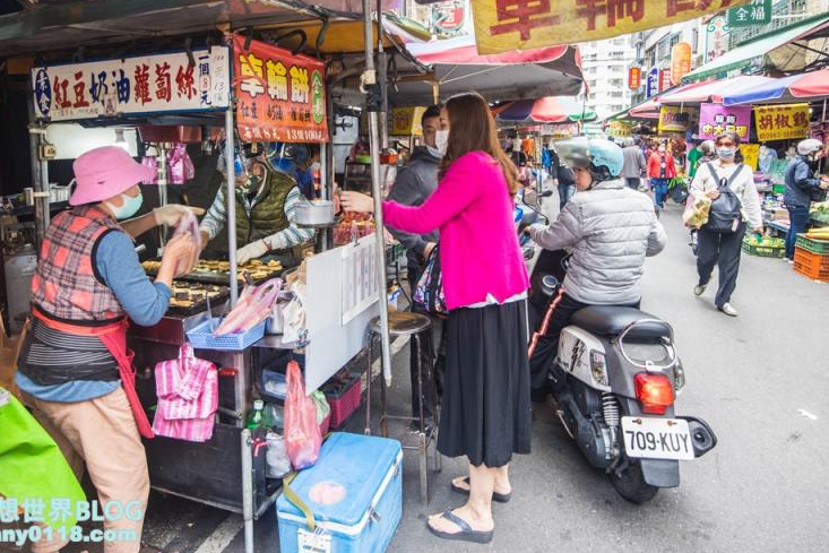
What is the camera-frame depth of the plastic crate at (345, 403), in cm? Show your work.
Opposite edges: (338, 377), (338, 429)
Physical size across the line of sight ≈ 36.7 cm
Size in the image = 429 − 377 = 52 px
Focal length ≈ 560 px
Depth = focal length × physical size ÷ size in the image = 560 × 36.7 ÷ 52 = 395.2 cm
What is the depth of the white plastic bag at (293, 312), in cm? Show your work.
Opposite edges: (293, 283), (294, 343)
Physical size across the line of sight ≈ 32.2 cm
Size in the image = √((294 − 293)² + (343 − 283)²) = 60 px
Depth = focal length × physical size ÷ size in the image = 560 × 32.2 ÷ 60 = 300.5 cm
